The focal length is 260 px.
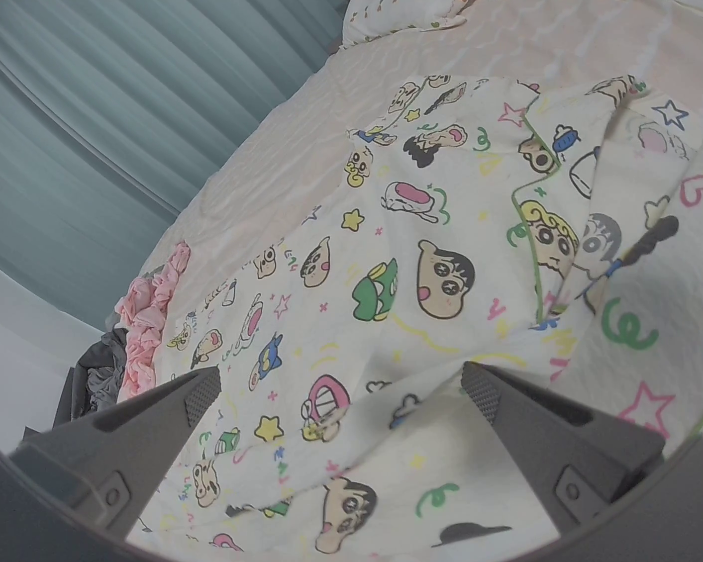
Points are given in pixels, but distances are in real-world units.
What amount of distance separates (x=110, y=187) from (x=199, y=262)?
1375 mm

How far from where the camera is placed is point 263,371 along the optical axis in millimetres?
213

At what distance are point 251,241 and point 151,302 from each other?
0.379 m

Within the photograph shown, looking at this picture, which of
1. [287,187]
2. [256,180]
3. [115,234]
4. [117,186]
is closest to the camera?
[287,187]

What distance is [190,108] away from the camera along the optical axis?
1011 mm

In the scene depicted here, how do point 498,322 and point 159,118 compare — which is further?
point 159,118

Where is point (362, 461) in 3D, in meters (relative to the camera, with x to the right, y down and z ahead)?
(0.007, 0.098, 0.127)

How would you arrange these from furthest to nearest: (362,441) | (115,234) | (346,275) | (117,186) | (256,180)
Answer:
(115,234) → (117,186) → (256,180) → (346,275) → (362,441)

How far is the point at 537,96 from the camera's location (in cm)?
14.5

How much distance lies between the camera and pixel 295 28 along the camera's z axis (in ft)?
3.084

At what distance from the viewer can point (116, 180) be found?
1.091 metres

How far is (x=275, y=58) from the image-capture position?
3.250ft

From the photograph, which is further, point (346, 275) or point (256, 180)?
point (256, 180)

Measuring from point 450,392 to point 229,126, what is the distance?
1.529 m

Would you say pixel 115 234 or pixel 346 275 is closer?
pixel 346 275

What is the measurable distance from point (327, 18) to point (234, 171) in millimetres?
1091

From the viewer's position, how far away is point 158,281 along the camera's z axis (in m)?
0.548

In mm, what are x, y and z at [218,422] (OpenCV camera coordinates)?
(-126, 143, 221)

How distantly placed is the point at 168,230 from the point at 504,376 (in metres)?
1.513

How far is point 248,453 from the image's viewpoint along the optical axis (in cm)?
16.8

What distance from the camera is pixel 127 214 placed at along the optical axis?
1252mm

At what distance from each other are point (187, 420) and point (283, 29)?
1607 mm

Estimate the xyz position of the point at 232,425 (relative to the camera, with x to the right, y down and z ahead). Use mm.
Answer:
(-103, 133, 205)
